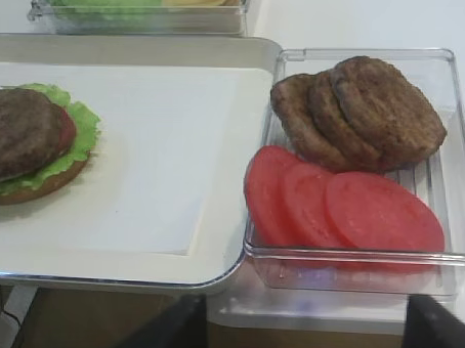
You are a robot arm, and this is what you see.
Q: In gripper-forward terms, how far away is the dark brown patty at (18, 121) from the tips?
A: approximately 250 mm
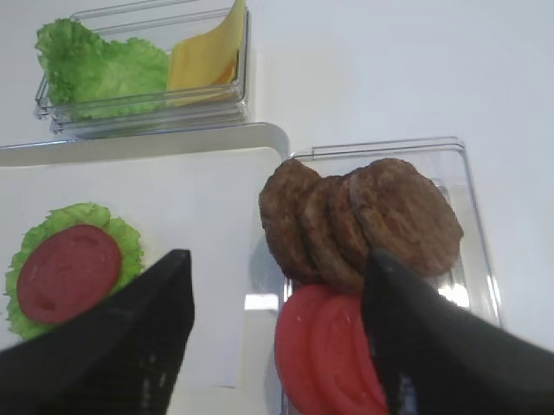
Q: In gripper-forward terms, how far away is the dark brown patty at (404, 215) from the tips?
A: approximately 164 mm
